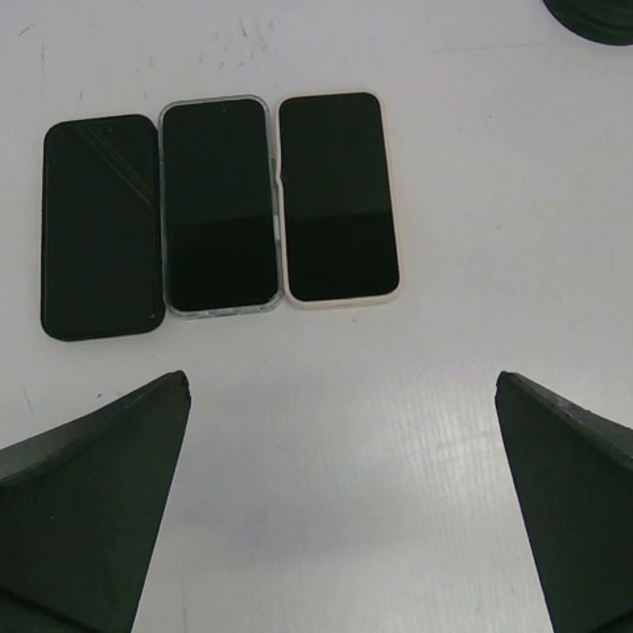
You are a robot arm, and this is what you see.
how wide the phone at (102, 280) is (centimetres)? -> 7.5 cm
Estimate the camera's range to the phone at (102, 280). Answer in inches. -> 12.7 in
